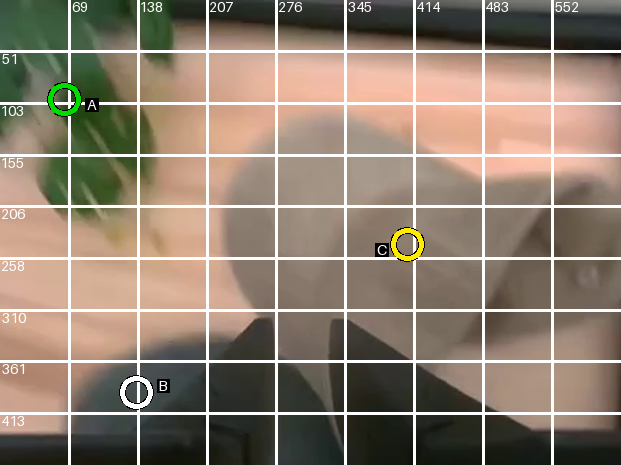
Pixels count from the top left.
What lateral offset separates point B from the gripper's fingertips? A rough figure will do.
76 millimeters left.
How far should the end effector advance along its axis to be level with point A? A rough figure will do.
~181 millimeters.
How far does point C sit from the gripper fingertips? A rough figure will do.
~109 millimeters.
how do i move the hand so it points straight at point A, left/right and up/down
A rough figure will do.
122 millimeters left and 50 millimeters up.
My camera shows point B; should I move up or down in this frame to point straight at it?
Down.
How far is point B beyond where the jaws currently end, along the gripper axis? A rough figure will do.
~108 millimeters.
